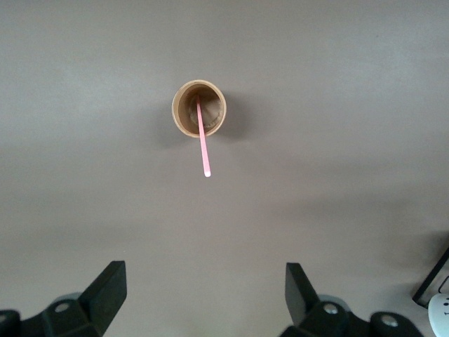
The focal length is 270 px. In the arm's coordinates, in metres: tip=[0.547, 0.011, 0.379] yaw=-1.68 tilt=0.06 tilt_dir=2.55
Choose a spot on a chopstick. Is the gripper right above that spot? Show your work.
Chopstick: pixel (202, 140)
Spot straight below the gripper: (224, 167)
Error right in the image ≈ -0.026 m
Error up in the image ≈ 0.063 m
Image right, in the arm's axes = (cos(yaw), sin(yaw)) = (cos(-1.68), sin(-1.68)) = (-0.109, -0.994)
Image up, in the arm's axes = (-sin(yaw), cos(yaw)) = (0.994, -0.109)
Move = error right × image right + error up × image up = -0.026 × (-0.109, -0.994) + 0.063 × (0.994, -0.109) = (0.065, 0.019) m
Goal = tip + move = (0.547, 0.011) + (0.065, 0.019) = (0.612, 0.030) m
Length of the move = √(0.065² + 0.019²) = 0.068 m
Lined up (within 0.02 m)? 0.068 ≥ 0.02, so no
